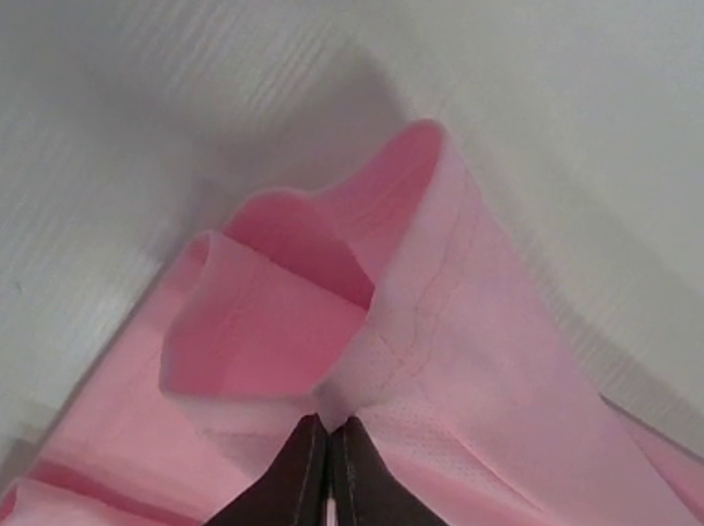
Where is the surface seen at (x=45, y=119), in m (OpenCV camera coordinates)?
(-0.072, -0.033, 0.172)

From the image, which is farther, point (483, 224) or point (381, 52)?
point (483, 224)

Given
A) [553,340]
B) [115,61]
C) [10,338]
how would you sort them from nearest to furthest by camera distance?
[115,61]
[10,338]
[553,340]

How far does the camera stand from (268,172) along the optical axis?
0.189 meters

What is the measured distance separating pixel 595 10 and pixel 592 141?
3.4 cm

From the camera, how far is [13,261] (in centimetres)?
18.3

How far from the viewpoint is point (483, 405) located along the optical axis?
0.217 metres

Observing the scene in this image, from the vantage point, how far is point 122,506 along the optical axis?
8.23 inches

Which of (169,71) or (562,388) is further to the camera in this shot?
(562,388)

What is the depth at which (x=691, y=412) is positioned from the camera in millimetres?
260

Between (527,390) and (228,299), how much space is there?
0.321ft

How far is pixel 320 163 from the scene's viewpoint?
19.2cm

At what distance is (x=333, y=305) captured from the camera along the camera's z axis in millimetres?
199

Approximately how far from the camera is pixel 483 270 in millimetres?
209

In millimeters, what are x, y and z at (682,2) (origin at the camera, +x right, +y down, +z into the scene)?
(85, -67, 196)

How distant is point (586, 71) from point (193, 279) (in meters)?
0.118

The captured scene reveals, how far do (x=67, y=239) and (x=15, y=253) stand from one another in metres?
0.013

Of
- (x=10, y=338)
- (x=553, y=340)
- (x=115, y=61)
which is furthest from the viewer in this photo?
(x=553, y=340)

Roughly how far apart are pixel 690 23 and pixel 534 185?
57 millimetres

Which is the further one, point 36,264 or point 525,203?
point 525,203

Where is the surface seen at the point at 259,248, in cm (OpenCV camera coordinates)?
(-2.4, -0.4, 19.3)

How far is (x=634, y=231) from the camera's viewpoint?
0.727 feet
